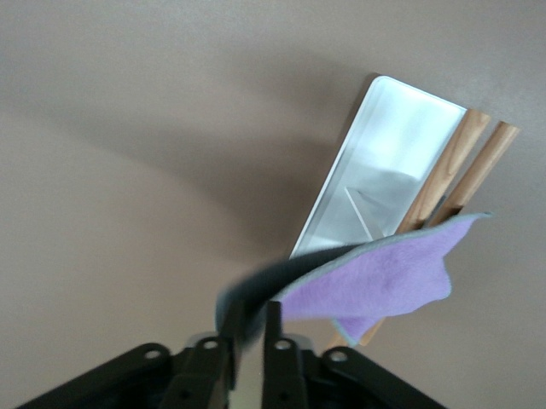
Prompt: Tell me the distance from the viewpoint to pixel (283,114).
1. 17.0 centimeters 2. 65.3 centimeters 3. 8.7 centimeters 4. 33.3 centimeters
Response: 4

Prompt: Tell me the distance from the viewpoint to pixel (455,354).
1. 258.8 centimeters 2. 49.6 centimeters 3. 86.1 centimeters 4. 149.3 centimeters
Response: 2

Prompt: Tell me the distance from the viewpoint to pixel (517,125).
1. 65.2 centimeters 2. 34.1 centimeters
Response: 2

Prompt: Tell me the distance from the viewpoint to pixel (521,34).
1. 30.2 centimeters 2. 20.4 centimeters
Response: 1

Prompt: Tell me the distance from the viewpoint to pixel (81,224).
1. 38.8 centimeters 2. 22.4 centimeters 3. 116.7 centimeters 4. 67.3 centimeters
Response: 1

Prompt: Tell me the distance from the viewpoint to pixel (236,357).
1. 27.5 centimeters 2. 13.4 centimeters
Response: 2

